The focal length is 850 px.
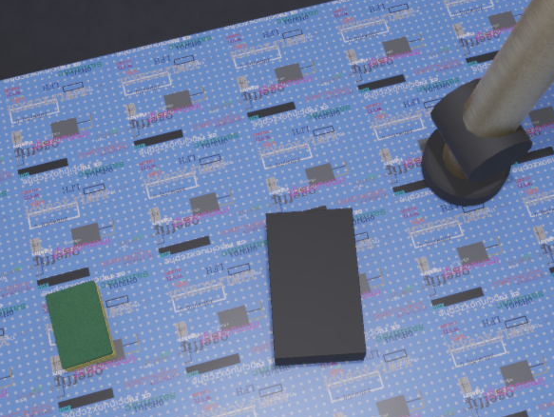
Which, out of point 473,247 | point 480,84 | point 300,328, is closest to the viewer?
point 480,84

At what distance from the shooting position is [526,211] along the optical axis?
1.058 m

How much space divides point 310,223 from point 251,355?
0.557ft

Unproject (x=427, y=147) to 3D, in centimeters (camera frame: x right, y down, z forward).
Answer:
(18.6, -7.6, 105.5)

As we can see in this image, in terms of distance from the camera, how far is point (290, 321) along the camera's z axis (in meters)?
0.971

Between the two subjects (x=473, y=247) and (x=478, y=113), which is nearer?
(x=478, y=113)

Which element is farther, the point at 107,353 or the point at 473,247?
the point at 473,247

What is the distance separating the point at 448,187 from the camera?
103.4 cm

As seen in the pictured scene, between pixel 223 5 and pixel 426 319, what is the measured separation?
1.474 meters

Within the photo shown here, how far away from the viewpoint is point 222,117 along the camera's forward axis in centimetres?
111.2

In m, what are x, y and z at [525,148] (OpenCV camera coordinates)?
(0.282, -0.067, 0.963)

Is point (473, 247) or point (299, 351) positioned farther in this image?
point (473, 247)

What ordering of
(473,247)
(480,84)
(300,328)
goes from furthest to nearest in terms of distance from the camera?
1. (473,247)
2. (300,328)
3. (480,84)

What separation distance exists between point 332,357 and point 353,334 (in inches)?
1.43

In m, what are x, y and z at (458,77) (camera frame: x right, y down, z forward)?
(0.240, -0.173, 1.126)

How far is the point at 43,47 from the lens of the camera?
2250mm

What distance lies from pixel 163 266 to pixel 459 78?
0.457m

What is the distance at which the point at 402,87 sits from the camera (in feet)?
3.682

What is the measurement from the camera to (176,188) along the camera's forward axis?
1078 mm

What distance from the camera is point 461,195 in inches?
40.64

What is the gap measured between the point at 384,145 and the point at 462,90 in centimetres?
16.6

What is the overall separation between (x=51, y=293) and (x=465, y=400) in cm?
49.5

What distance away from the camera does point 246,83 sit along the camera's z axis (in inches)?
44.45
